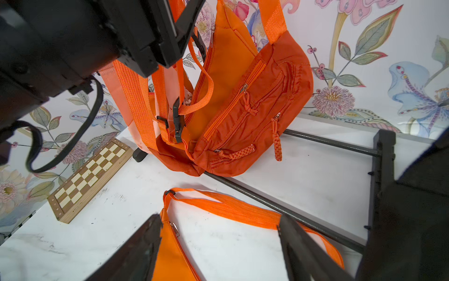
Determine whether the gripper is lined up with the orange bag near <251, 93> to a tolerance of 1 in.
no

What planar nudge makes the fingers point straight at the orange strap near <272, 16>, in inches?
right: 2.7 in, up: 5.0 in

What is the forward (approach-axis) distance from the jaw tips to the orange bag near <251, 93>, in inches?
10.3 in

